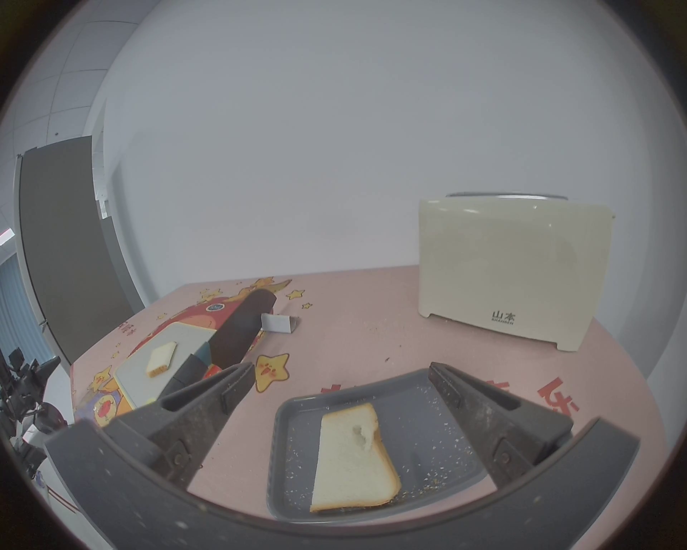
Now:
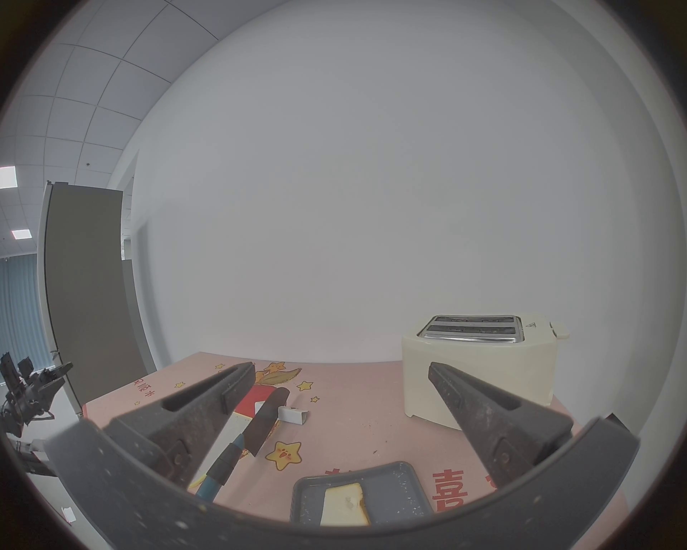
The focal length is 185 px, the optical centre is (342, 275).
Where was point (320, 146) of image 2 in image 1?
[313, 108]
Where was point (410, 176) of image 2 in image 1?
[410, 136]
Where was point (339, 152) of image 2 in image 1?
[333, 113]
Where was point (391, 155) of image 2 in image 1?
[389, 115]
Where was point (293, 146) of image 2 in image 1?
[284, 110]
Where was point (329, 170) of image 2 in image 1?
[322, 132]
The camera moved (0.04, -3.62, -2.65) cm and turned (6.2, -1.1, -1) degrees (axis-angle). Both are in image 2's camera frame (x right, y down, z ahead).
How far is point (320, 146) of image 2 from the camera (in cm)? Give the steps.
Match in image 1: (313, 108)
Lens distortion: too large to triangulate
Estimated depth: about 48.1 cm
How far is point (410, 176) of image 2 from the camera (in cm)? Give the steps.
Match in image 1: (410, 136)
Lens distortion: too large to triangulate
Estimated depth: about 42.7 cm
